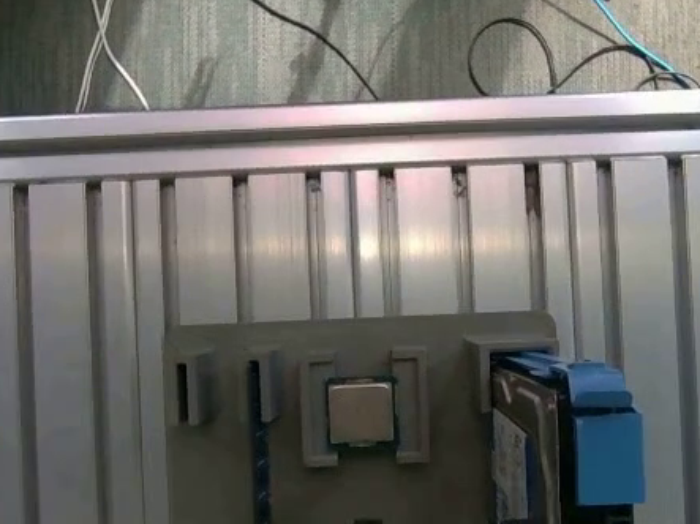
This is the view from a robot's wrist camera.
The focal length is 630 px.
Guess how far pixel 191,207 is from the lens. about 35.3 centimetres
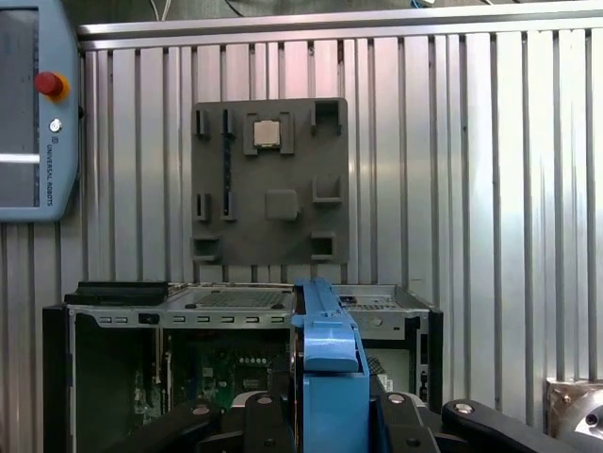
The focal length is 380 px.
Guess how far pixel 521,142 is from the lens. about 48.5 centimetres
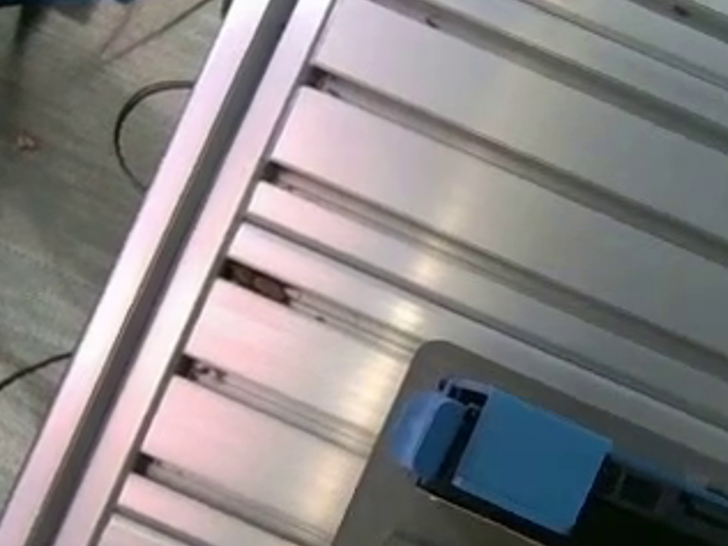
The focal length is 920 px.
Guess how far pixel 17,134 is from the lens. about 129.3 centimetres
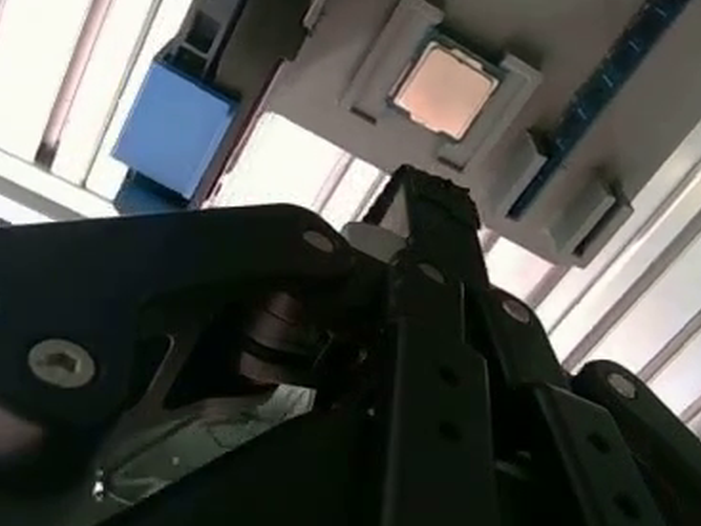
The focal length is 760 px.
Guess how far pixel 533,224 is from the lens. about 34.8 centimetres
